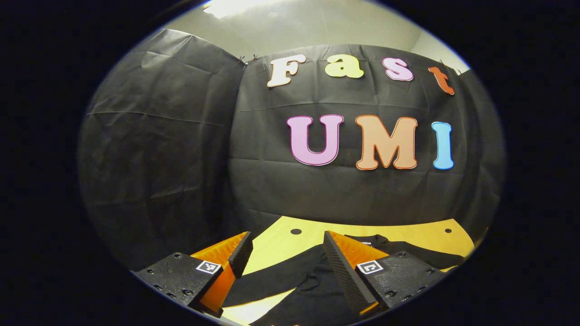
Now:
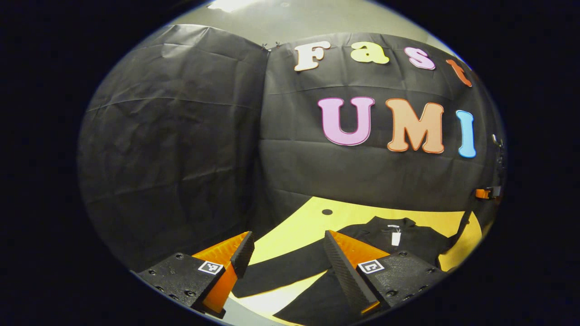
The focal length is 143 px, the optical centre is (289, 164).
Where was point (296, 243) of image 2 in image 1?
[262, 265]
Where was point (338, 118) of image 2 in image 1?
[306, 137]
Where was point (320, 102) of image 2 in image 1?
[289, 121]
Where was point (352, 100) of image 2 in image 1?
[321, 118]
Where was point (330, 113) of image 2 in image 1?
[298, 132]
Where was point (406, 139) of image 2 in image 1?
[376, 157]
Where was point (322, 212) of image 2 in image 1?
[291, 231]
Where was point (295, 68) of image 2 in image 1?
[268, 83]
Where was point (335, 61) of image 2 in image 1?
[308, 77]
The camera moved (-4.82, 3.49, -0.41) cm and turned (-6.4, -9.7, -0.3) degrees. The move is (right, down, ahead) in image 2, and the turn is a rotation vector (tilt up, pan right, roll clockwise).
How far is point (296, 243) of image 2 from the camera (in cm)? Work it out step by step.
Same point in image 1: (262, 265)
Lens distortion: too large to triangulate
Estimated depth ~ 40.2 cm
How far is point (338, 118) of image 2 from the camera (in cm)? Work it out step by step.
Same point in image 1: (306, 137)
Lens distortion: too large to triangulate
Estimated depth ~ 70.0 cm
